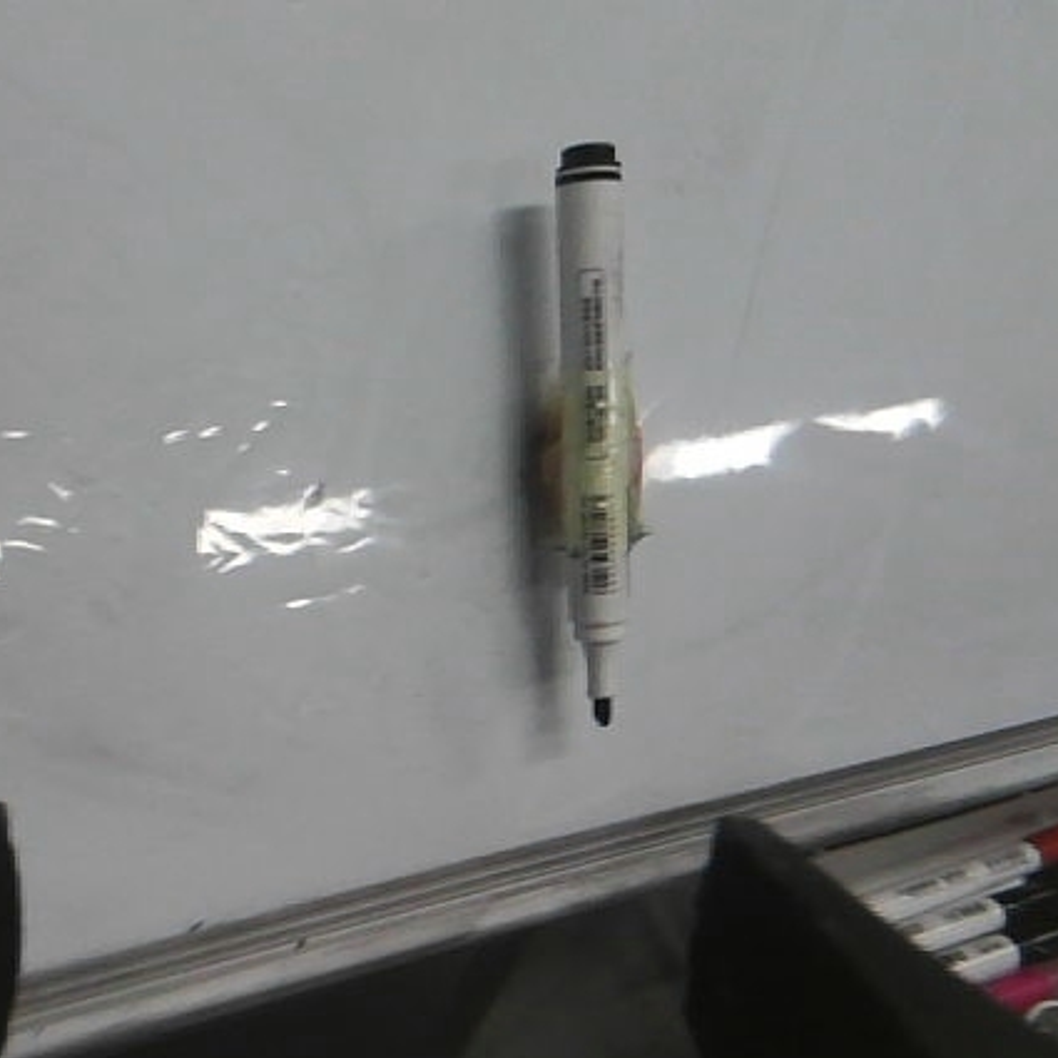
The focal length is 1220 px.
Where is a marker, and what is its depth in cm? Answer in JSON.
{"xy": [601, 454], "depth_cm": 27.8}
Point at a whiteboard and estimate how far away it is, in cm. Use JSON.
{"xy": [58, 362], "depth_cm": 25.1}
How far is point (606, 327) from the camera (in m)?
0.275
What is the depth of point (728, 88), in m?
0.304
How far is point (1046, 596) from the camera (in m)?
0.362
